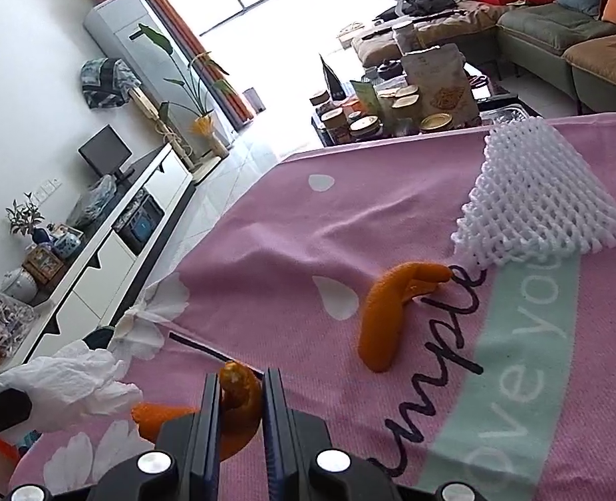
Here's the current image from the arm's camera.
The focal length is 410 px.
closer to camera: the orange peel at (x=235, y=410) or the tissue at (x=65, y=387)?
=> The orange peel is the nearer one.
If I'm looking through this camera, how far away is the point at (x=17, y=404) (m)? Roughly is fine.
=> Maybe 0.16 m.
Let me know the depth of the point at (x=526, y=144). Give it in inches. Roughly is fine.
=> 9 in or so.
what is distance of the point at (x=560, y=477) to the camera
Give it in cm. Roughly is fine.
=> Approximately 11 cm.
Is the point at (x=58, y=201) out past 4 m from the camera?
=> no
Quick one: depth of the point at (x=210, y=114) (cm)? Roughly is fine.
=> I'd estimate 312 cm.
